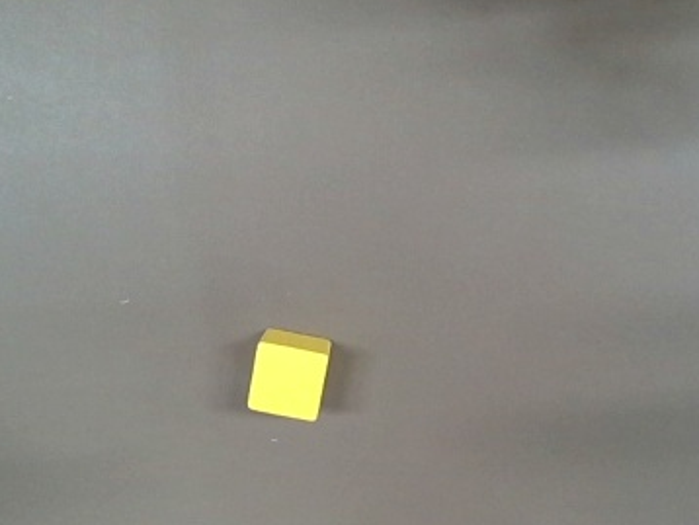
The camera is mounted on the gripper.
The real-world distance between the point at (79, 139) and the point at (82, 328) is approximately 0.139 m.
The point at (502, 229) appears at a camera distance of 0.555 m.
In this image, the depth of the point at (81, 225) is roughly 0.561 m.
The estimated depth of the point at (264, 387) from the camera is 0.520 m.
